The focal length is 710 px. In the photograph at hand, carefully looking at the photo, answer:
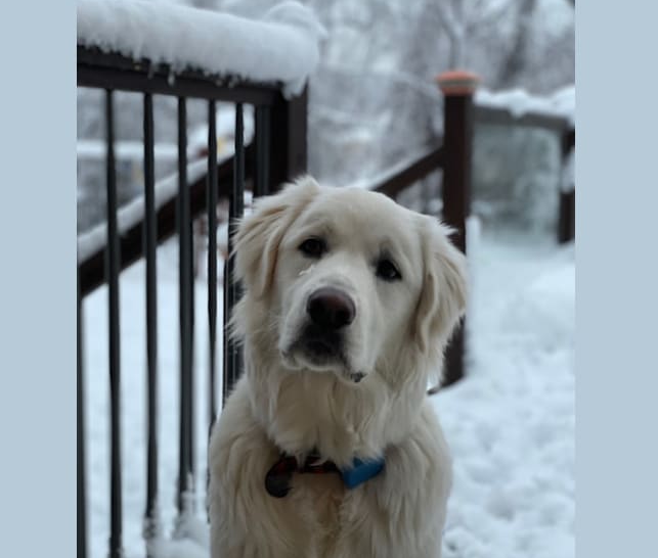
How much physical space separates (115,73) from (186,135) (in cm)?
43

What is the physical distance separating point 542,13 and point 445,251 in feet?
41.9

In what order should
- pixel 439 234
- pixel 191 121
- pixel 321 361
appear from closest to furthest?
pixel 321 361, pixel 439 234, pixel 191 121

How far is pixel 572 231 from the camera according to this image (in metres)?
7.83

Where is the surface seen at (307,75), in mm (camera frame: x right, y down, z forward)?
(-75, -710, 2459)

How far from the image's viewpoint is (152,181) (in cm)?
219

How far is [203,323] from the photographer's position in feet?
18.4

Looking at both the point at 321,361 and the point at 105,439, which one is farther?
the point at 105,439

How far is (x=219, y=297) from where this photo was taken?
2.51 metres

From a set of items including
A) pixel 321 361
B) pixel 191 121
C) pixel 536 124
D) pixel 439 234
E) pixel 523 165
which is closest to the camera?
pixel 321 361

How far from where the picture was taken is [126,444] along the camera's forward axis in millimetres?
4008

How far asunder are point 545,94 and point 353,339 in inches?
497

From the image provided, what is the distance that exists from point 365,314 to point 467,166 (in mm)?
2882

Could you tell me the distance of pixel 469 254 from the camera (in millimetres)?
3996

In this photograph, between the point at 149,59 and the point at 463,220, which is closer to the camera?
the point at 149,59

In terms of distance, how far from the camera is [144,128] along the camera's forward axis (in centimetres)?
209

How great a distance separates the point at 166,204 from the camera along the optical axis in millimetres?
2465

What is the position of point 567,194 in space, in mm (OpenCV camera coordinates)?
(2609, -924, 7756)

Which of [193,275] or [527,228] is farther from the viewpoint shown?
[527,228]

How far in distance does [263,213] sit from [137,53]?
0.55 metres

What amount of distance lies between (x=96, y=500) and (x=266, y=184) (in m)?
1.90

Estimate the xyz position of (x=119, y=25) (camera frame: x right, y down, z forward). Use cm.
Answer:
(-53, -64, 178)

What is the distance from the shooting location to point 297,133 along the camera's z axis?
2472mm
